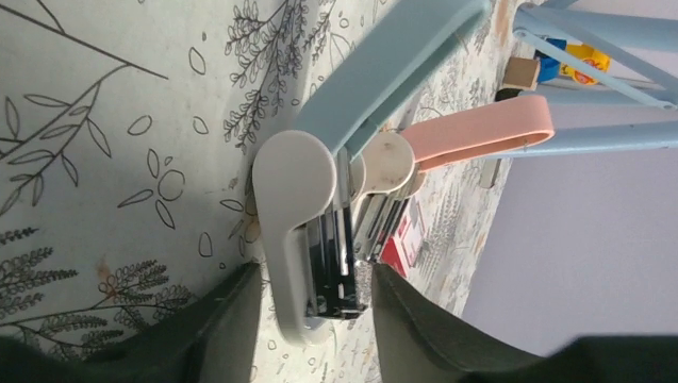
The range from the camera to the stapler near (294,177) is 12.7 centimetres.
The depth of the surface at (385,1) is 18.6 centimetres.
From the stapler near (294,177) to the surface at (66,282) it is 6.1 centimetres.
Seen from the camera, the surface at (409,104) lies at a depth of 24.5 centimetres.
Of the surface at (66,282) and the surface at (177,271), nearest the camera position is the surface at (66,282).
The z-distance from the camera to the surface at (82,21) is 7.8 centimetres.
